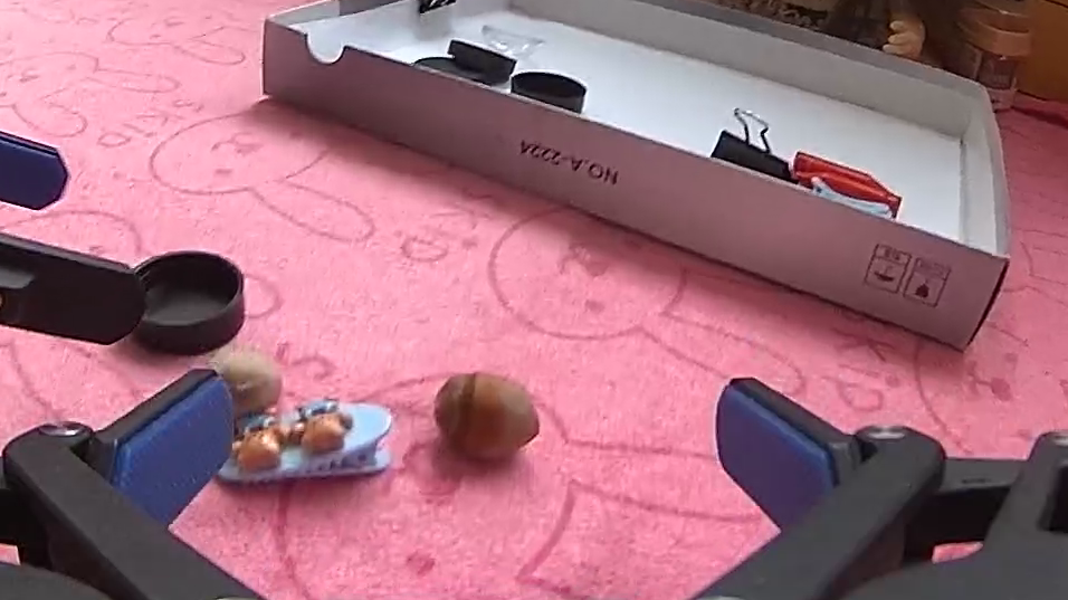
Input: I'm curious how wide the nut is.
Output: Best guess: 0.9 in.
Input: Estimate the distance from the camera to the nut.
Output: Around 7.1 in.
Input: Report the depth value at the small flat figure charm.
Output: It's 6.6 in away.
